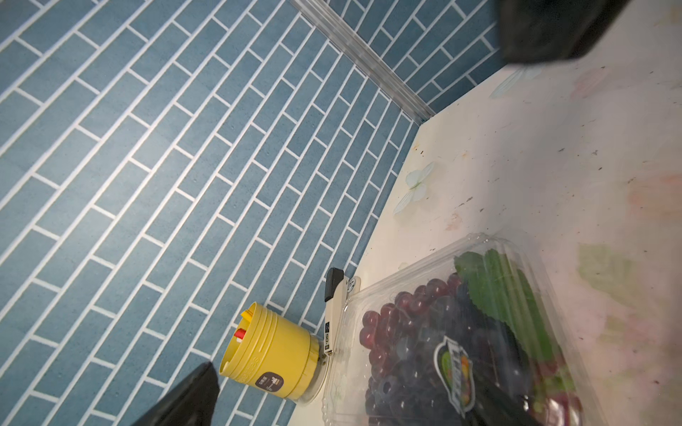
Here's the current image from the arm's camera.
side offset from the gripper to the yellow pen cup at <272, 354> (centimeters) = left: 9.2
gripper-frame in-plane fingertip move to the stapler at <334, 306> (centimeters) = right: 0.2 / down: 20.9
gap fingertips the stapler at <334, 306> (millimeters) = 323
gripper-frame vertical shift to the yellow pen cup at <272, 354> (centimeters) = down: 23.7
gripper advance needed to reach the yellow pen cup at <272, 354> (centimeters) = 18.2
